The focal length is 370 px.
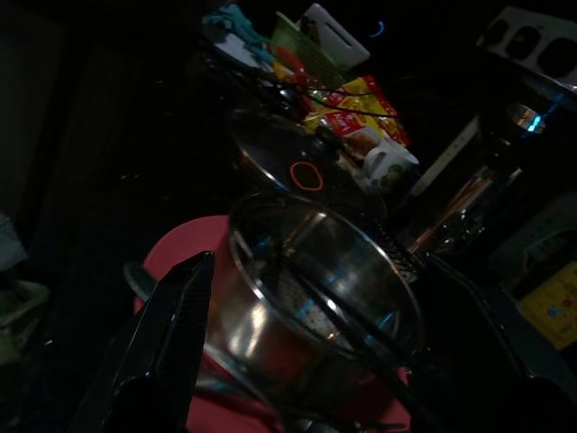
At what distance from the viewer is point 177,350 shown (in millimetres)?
74

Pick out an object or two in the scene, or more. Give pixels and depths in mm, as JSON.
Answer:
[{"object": "steel pot", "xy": [315, 289], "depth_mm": 266}, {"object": "pink plate", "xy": [187, 239], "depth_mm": 249}]

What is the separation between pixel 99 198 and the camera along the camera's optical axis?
0.271 meters

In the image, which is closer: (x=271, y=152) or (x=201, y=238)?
(x=201, y=238)

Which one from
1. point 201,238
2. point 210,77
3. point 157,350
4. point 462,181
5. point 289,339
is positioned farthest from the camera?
point 210,77

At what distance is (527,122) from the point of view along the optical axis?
358 millimetres

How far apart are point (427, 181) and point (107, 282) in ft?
1.358

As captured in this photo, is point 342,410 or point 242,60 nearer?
point 342,410

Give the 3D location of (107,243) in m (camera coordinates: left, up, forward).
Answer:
(0.121, -0.023, 0.242)

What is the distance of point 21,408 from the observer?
15.0cm

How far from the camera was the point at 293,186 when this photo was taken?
418mm

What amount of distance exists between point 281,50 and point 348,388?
0.814 m

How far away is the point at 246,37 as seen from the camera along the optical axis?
2.636 ft

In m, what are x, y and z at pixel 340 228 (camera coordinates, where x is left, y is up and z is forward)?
(-0.037, -0.015, 0.270)

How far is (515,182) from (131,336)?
402 millimetres

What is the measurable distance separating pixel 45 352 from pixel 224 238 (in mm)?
98

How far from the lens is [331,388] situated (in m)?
0.201

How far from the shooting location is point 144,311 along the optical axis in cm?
7.8
